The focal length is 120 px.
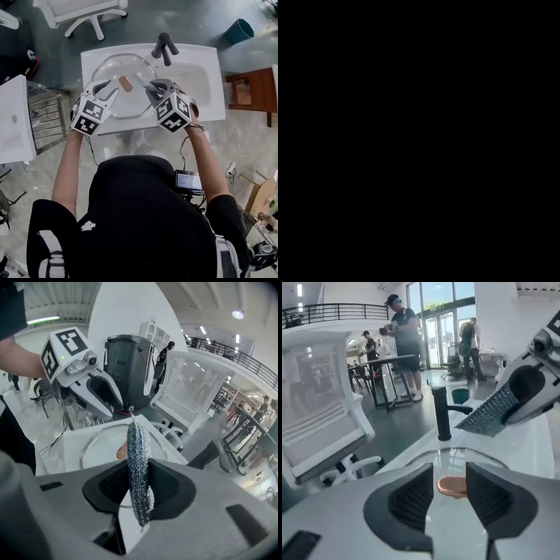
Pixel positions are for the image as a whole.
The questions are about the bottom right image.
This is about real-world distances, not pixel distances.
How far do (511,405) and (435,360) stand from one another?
5451 mm

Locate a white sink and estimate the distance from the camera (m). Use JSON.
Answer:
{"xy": [545, 436], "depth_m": 0.266}

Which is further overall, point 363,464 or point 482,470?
point 363,464

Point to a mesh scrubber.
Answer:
(484, 419)

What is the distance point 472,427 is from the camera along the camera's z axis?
6.20 inches

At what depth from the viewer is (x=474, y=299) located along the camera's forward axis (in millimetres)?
2470

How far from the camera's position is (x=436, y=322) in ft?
12.754

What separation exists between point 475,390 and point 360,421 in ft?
7.814

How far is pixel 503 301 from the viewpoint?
1.774m

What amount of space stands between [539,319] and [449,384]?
324.5 cm

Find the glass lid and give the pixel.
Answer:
[449,537]

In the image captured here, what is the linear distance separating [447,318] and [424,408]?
416.7 cm

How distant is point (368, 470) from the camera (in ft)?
3.317

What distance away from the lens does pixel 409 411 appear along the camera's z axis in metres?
1.902

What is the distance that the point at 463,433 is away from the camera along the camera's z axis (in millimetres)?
414

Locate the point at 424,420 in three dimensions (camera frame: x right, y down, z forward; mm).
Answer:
(41, -10, 1614)

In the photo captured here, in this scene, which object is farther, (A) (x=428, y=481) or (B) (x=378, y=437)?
(B) (x=378, y=437)

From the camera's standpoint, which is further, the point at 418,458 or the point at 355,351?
the point at 355,351

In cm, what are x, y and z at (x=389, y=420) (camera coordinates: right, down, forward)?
(-46.6, -0.7, 177.5)

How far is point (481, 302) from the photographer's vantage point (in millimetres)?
2187
